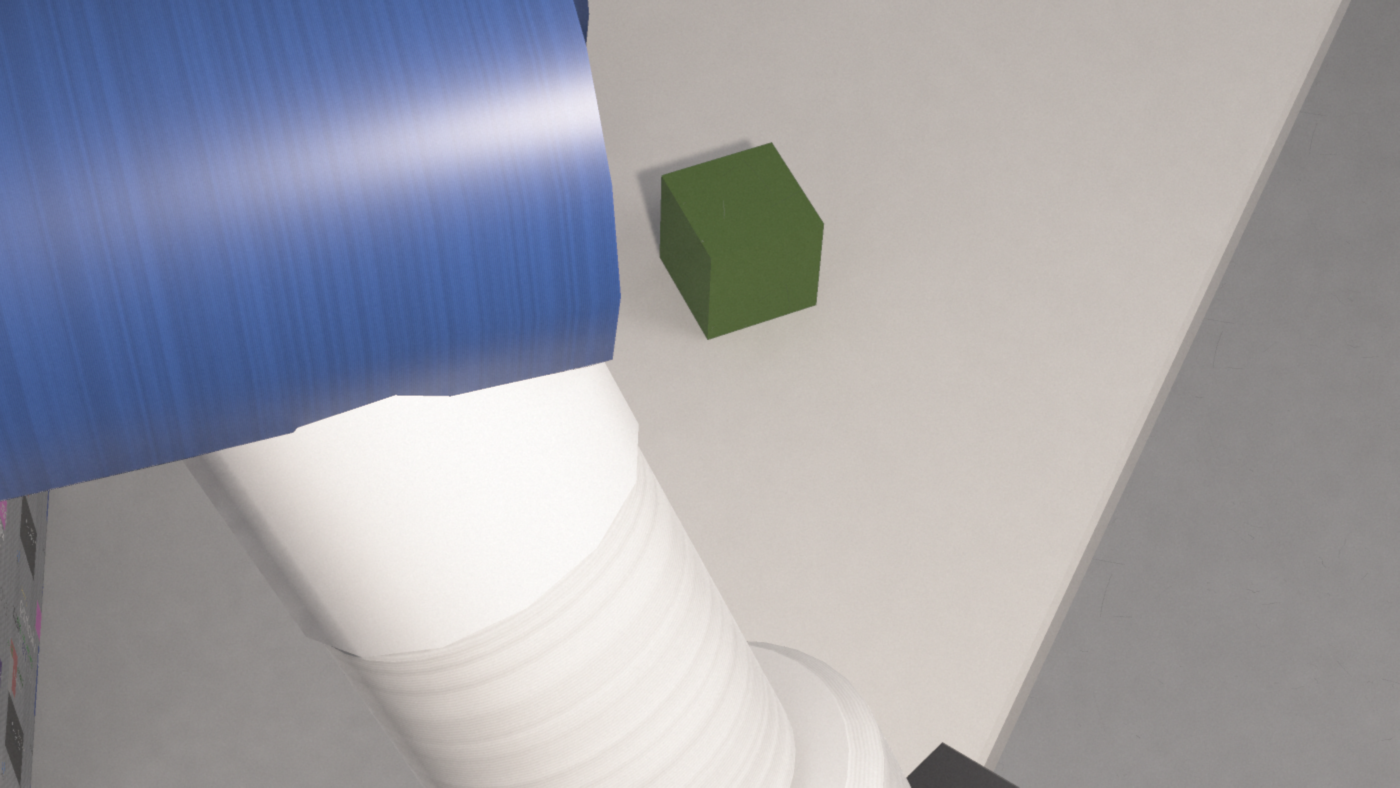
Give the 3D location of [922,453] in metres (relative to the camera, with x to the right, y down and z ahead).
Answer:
(0.064, 0.017, 0.726)

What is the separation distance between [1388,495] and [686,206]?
3.368 feet

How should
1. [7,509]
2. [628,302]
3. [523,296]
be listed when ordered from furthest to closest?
[628,302] > [7,509] > [523,296]

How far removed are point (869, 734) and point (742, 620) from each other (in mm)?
257

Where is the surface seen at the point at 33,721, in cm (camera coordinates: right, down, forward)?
(-17.4, 8.5, 65.9)

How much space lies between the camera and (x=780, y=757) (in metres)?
0.419

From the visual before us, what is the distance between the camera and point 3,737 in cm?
61.7

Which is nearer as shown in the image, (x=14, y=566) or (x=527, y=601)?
(x=527, y=601)

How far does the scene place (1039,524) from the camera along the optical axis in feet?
2.334

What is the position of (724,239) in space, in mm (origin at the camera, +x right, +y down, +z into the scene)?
(7, -44, 728)

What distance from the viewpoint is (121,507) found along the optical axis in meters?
0.706

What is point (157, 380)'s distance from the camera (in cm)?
32.3

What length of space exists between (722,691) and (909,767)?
0.267m

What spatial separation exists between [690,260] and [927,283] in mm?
76

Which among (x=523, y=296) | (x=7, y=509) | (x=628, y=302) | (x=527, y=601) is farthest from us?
(x=628, y=302)

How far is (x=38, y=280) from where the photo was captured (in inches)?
12.25

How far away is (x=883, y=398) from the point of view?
73.9cm

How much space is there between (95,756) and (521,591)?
324 mm

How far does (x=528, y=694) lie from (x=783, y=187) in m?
0.381

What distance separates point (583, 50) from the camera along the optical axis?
32.3 centimetres

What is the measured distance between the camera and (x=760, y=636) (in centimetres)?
68.5

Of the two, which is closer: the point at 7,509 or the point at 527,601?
the point at 527,601

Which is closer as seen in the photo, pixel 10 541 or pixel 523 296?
pixel 523 296
